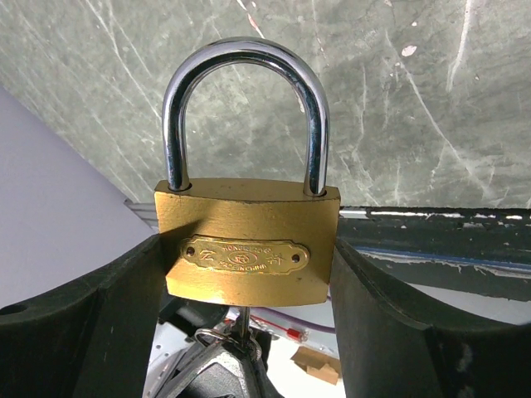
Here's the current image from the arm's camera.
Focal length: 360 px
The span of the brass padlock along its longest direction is 4 inches.
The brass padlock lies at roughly 5 inches from the camera.
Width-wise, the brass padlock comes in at 2 inches.
